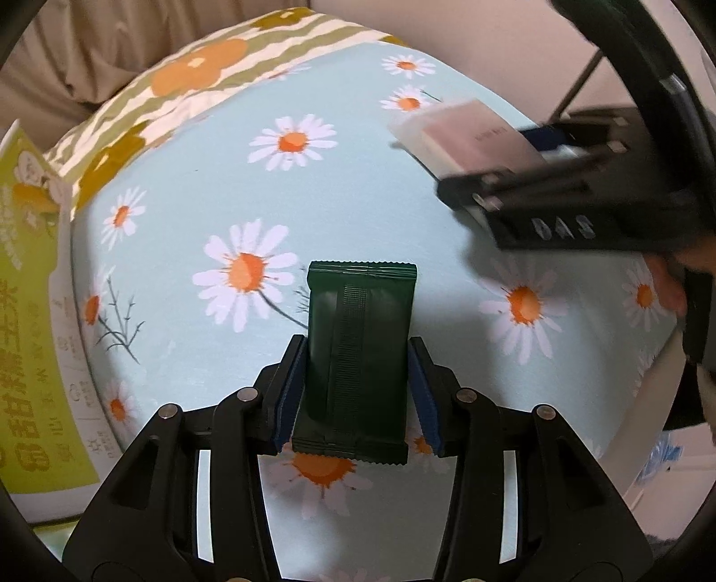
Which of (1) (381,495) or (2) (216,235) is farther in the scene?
(2) (216,235)

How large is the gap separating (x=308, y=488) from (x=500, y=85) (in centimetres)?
82.7

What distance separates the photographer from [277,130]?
0.562 ft

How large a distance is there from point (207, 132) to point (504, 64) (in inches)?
27.65

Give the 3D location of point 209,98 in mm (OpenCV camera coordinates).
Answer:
(-319, -383, 440)

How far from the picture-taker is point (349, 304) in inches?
4.62

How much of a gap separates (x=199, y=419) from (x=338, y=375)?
58mm

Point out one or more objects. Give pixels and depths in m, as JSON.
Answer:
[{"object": "green pack", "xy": [358, 353], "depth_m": 0.109}]

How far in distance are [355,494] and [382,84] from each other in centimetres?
28.2

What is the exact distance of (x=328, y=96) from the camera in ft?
0.61

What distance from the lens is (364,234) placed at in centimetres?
14.2

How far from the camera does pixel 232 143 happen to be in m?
0.17

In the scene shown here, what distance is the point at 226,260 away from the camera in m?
0.14

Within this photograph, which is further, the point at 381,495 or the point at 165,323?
the point at 165,323

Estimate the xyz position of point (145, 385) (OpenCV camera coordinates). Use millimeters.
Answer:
(-116, 60, 109)

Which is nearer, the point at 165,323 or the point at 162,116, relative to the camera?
the point at 165,323

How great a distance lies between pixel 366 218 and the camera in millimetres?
145

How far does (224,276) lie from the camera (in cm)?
13.2
